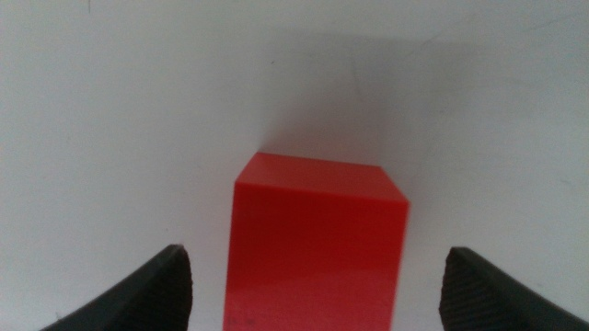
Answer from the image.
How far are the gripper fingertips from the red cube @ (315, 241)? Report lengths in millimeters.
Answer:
10 mm
